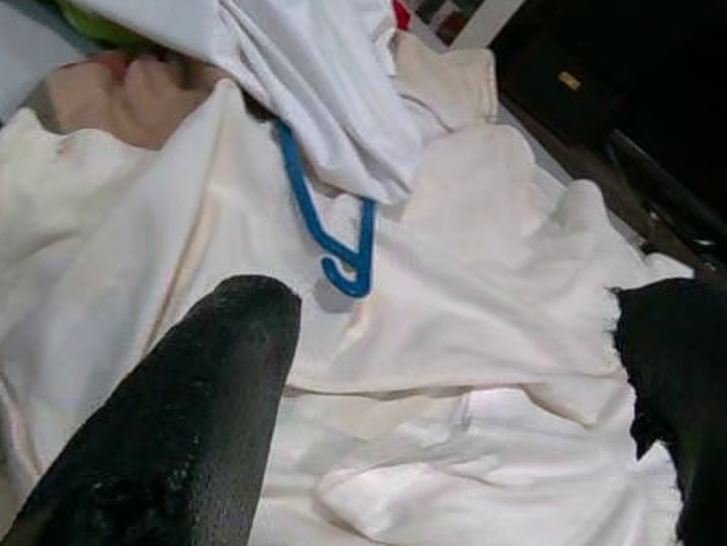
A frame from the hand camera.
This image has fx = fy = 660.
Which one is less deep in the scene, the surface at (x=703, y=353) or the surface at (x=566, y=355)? Looking at the surface at (x=703, y=353) and the surface at (x=566, y=355), what sits nearer the lens is the surface at (x=703, y=353).
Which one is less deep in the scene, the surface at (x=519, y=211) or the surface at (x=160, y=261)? Looking at the surface at (x=519, y=211) and the surface at (x=160, y=261), what sits nearer the lens is the surface at (x=160, y=261).
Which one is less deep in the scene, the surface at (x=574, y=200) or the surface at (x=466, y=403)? Looking at the surface at (x=574, y=200) and the surface at (x=466, y=403), what sits nearer the lens is the surface at (x=466, y=403).
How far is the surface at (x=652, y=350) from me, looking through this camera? The surface at (x=652, y=350) lies at roughly 9.4 cm from the camera.
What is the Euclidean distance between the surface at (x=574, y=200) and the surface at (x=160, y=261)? The distance separating the surface at (x=574, y=200) and the surface at (x=160, y=261) is roughly 40.1 cm.
